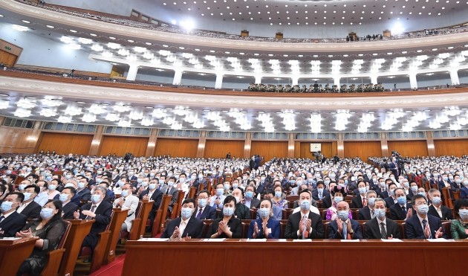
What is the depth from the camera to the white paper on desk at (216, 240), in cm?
183.0
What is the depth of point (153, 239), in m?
1.802
